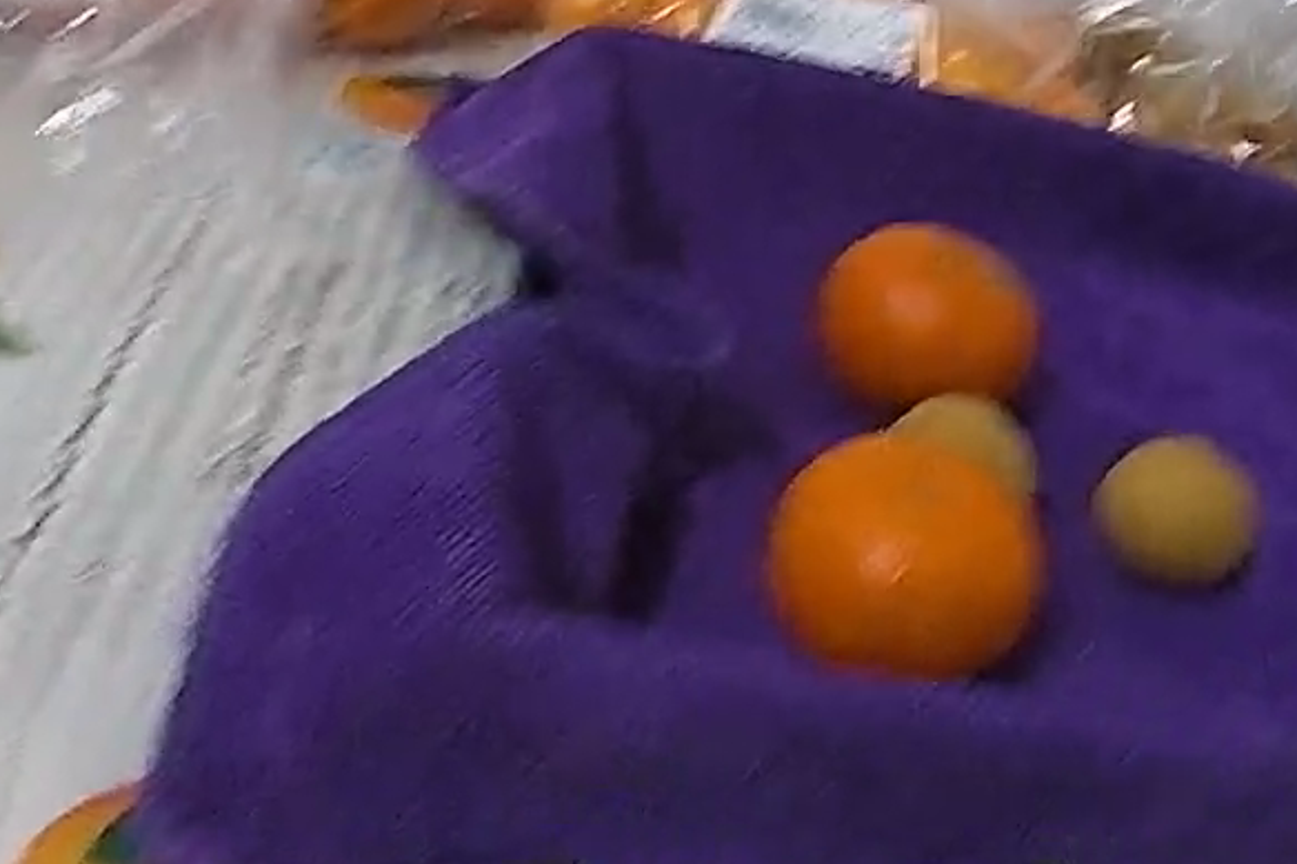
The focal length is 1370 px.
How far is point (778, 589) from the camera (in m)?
0.20
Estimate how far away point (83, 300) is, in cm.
23.6
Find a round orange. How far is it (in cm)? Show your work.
Pixel: (902, 560)
Opposite edges: (769, 532), (1042, 580)
Apparent size = sqrt((1042 - 769)^2 + (580 - 532)^2) = 277 px
Actual size ≈ 4.1 cm
Distance from the camera = focal length * actual size / apparent size = 1370 * 4.1 / 277 = 20.3 cm
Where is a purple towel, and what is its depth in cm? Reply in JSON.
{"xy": [483, 629], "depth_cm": 14.8}
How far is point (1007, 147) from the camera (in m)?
0.32
